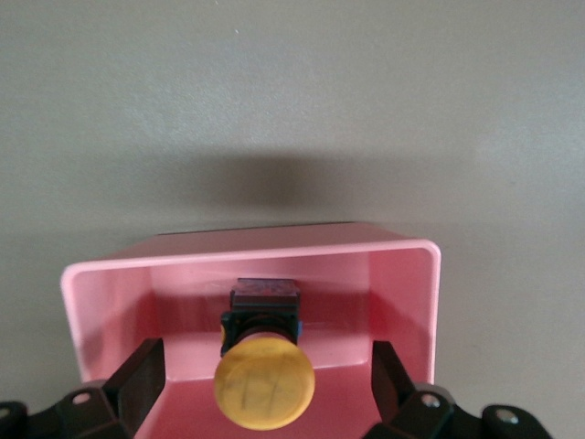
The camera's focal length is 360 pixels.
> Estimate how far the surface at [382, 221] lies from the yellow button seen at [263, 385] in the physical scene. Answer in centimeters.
The segment joining the yellow button seen at [263, 385] and the surface at [382, 221] has a length of 11.9 centimetres.
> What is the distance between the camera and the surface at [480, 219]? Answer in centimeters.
The distance between the lens and the surface at [480, 219] is 21.6 centimetres.
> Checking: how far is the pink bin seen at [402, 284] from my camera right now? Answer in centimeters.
The pink bin seen at [402, 284] is at a depth of 17.2 centimetres.
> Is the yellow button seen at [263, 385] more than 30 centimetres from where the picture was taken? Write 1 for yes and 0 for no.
0
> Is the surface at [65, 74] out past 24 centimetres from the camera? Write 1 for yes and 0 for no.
0
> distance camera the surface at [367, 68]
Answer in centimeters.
The surface at [367, 68] is at a depth of 19.2 centimetres.
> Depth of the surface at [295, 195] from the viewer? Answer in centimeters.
The distance from the camera to the surface at [295, 195] is 20.2 centimetres.
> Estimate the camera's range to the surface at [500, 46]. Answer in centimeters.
Along the camera's viewing axis, the surface at [500, 46] is 19.7 centimetres out.
